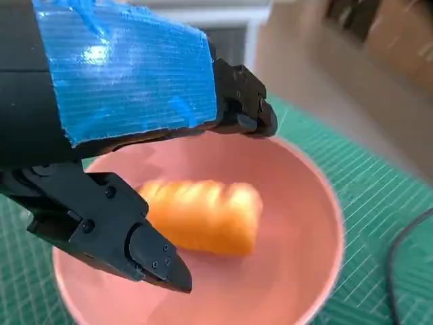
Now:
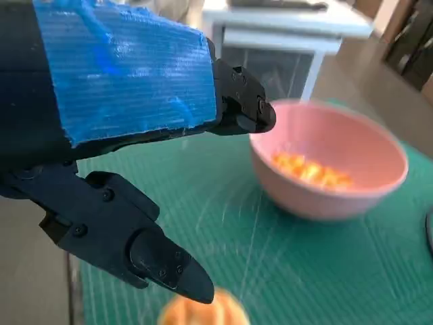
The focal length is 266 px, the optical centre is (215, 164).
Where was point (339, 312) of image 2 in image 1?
out of view
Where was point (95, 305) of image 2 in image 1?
out of view
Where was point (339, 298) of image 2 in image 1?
out of view
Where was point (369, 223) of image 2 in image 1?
hidden
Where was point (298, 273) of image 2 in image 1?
out of view
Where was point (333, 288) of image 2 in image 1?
out of view
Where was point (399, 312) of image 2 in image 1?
out of view
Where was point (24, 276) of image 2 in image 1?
out of view
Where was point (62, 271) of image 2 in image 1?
out of view
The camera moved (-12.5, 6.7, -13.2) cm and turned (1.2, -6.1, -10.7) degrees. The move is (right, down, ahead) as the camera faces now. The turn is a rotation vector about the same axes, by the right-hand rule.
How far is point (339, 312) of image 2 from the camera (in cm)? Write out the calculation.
In image 1: out of view, so can't triangulate
Depth ≈ 26.6 cm
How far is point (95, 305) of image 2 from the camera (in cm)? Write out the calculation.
In image 1: out of view, so can't triangulate
Depth ≈ 25.3 cm
